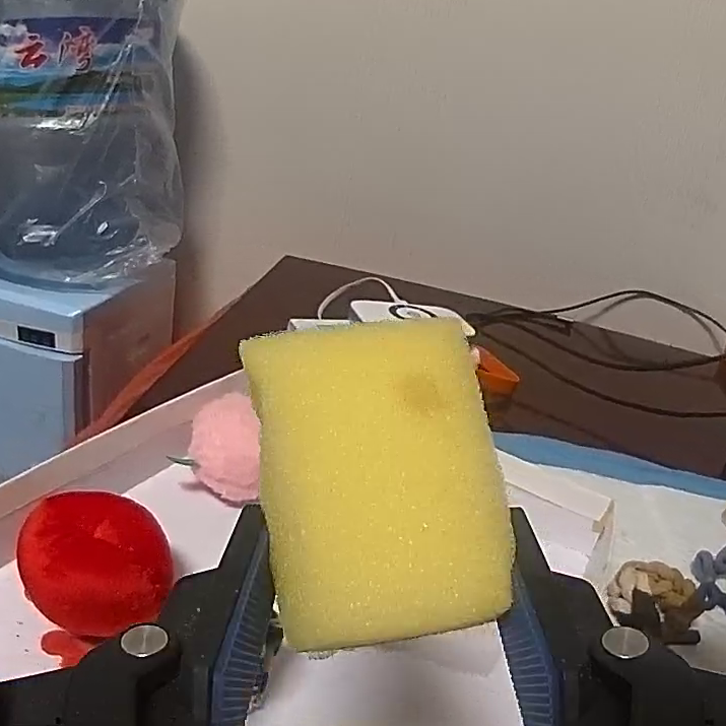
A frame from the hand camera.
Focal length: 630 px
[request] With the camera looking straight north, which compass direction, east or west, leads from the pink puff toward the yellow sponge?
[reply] East
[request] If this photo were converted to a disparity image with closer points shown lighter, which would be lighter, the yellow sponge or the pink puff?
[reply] The yellow sponge
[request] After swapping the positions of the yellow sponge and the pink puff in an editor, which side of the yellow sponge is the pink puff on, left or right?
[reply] Right
